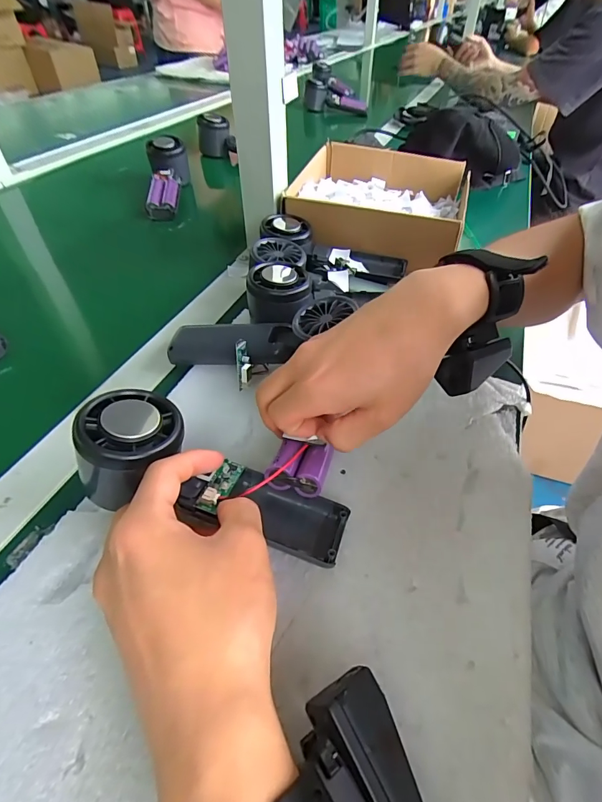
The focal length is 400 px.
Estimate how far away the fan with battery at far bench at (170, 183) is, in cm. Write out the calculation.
Endpoints: (167, 134), (165, 221)
Actual size ≈ 12.7 cm
Size in pixels = √((167 - 165)² + (221 - 134)²) = 87 px
Distance = focal length × actual size / size in pixels = 400 × 12.7 / 87 = 58.4 cm
